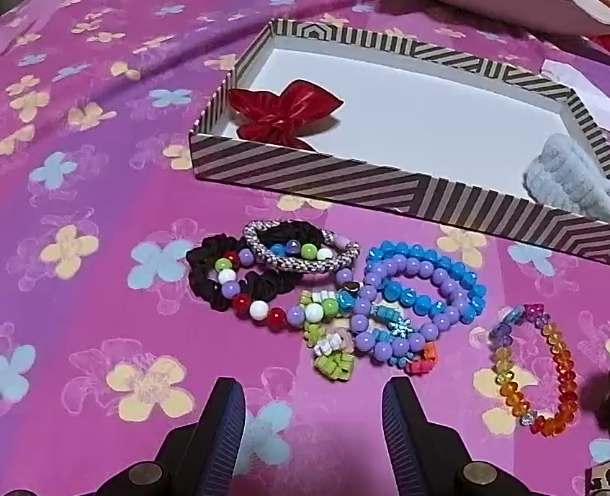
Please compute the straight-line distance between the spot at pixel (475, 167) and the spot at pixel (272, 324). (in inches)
8.5 inches.
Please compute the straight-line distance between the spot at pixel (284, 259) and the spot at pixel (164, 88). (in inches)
9.6 inches.
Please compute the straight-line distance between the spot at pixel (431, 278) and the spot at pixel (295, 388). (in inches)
4.1 inches.
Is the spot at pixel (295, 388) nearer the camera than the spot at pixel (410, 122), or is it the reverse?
The spot at pixel (295, 388).
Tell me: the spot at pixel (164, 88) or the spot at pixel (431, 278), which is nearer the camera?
The spot at pixel (431, 278).
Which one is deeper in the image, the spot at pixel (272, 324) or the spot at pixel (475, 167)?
The spot at pixel (475, 167).
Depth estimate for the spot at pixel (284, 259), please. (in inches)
9.2 inches.
